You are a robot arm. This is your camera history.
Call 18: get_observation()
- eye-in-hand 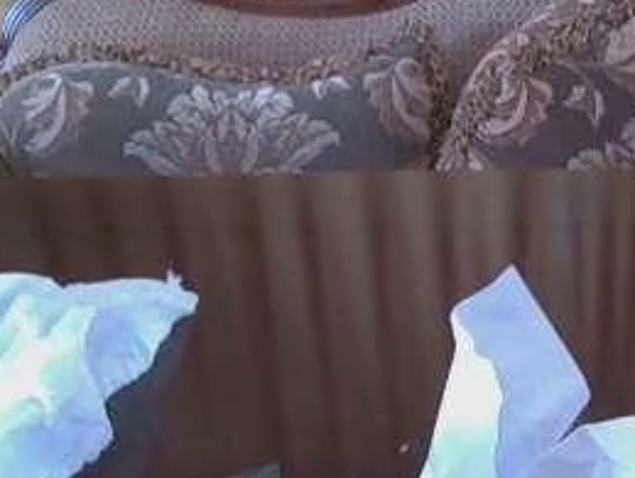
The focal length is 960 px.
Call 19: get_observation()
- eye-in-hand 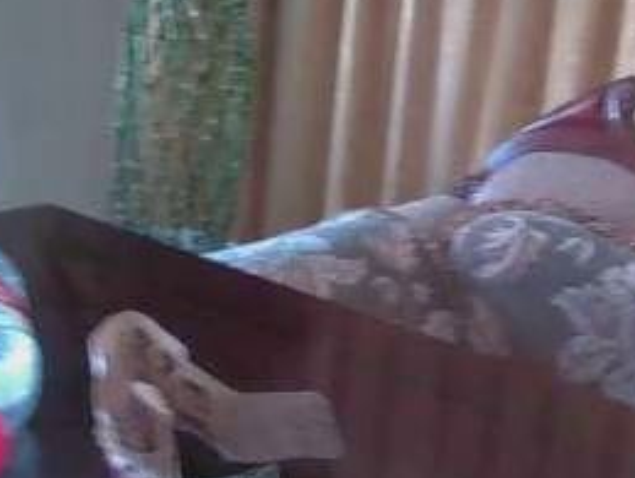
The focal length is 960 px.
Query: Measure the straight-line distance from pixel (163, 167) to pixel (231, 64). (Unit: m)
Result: 0.31
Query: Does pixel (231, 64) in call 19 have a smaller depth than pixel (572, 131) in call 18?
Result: No
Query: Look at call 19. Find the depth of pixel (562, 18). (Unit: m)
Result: 2.36
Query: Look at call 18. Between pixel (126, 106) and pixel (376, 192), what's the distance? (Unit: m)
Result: 1.10
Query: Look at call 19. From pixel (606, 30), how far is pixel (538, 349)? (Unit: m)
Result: 1.08
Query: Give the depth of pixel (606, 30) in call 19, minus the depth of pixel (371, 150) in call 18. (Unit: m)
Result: 0.86
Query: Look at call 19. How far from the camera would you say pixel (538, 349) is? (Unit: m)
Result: 1.56
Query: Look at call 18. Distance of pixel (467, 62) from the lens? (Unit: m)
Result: 1.51
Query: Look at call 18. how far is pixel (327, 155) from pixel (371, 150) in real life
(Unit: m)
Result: 0.07
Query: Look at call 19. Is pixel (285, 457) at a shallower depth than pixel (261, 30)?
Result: Yes
